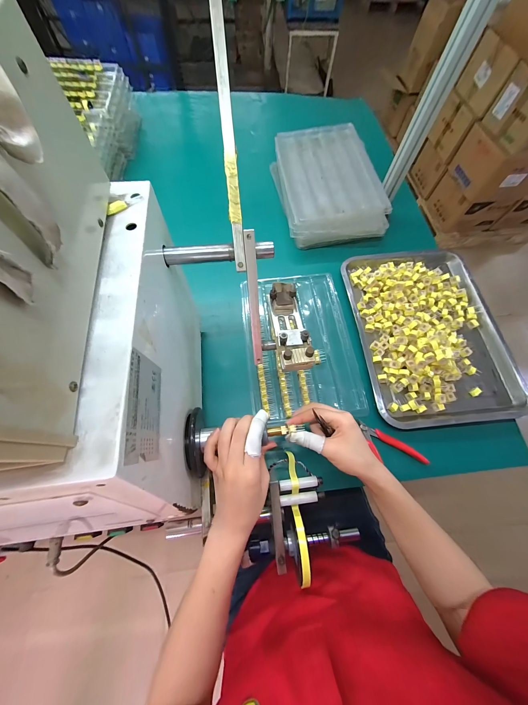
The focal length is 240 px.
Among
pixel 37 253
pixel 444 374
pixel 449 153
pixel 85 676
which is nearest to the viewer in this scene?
pixel 37 253

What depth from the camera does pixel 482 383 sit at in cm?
46.6

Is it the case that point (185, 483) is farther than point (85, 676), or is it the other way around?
point (85, 676)

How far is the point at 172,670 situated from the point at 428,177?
2.133 meters

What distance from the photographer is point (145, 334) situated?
20.6cm

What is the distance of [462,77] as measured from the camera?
1.182 m

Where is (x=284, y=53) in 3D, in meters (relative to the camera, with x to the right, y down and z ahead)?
(0.151, -2.192, 1.795)

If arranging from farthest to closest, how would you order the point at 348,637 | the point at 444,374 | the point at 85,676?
the point at 85,676 > the point at 444,374 > the point at 348,637

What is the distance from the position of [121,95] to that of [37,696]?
1.918 m

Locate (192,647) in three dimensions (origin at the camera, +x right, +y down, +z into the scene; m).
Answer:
(-0.081, 0.335, 0.278)

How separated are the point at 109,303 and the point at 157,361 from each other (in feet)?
0.209

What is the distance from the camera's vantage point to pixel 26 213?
0.388 feet

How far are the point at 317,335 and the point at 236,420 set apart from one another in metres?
0.271

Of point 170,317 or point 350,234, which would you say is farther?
point 350,234

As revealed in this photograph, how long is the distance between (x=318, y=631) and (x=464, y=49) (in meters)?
0.794

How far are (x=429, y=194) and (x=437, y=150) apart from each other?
0.209 m

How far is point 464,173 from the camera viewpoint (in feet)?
4.116

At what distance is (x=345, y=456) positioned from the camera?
313mm

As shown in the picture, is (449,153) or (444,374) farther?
(449,153)

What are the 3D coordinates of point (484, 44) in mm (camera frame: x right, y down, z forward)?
(976, -1358, 1080)

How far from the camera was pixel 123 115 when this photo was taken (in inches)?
25.90

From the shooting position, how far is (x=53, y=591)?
3.021 ft

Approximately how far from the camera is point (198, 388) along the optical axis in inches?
16.04
